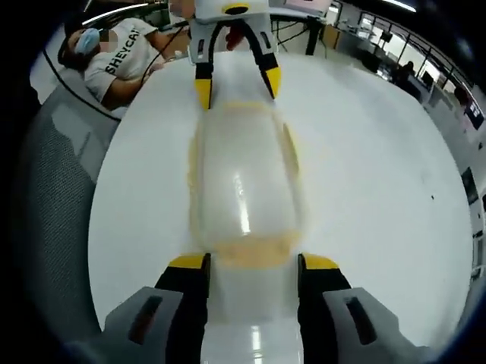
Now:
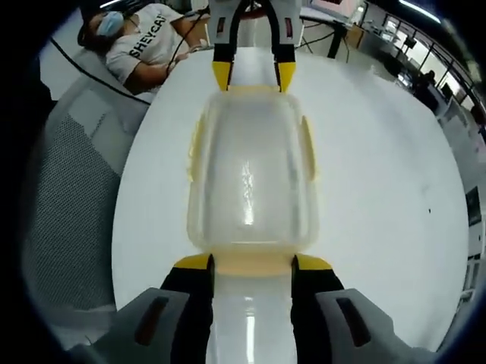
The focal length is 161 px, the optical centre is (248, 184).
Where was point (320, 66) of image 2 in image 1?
[302, 65]
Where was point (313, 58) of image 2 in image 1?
[293, 58]
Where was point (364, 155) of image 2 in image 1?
[358, 152]
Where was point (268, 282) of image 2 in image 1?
[259, 312]
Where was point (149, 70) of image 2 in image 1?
[125, 86]
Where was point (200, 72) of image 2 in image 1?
[174, 81]
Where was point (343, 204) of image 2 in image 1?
[341, 210]
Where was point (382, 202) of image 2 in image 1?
[384, 202]
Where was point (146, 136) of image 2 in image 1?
[117, 152]
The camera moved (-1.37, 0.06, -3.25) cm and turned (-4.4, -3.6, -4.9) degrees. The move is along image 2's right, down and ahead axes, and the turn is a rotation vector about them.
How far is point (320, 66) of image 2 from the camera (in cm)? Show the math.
In image 1: (302, 65)
Lens distortion: too large to triangulate
Depth by eye ≈ 31.1 cm
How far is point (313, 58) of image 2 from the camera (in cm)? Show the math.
In image 1: (293, 58)
Lens distortion: too large to triangulate
Depth by eye ≈ 32.9 cm
